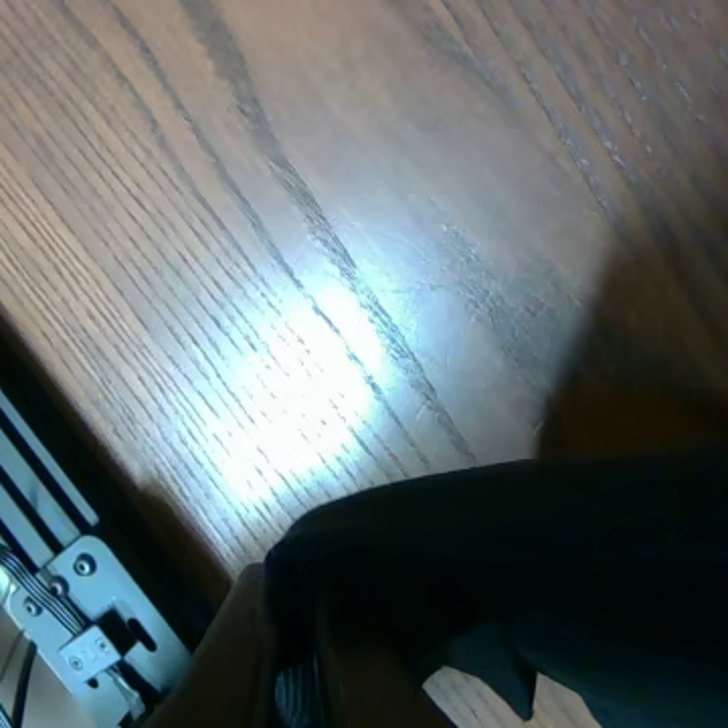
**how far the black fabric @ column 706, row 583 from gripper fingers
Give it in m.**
About 0.150 m.

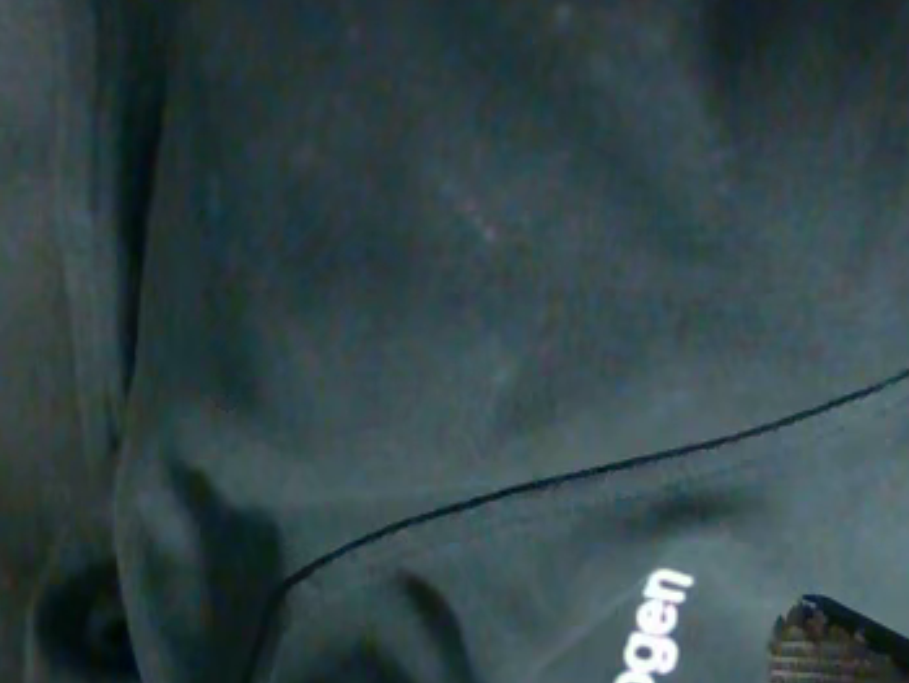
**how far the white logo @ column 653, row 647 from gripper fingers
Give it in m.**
About 0.114 m.

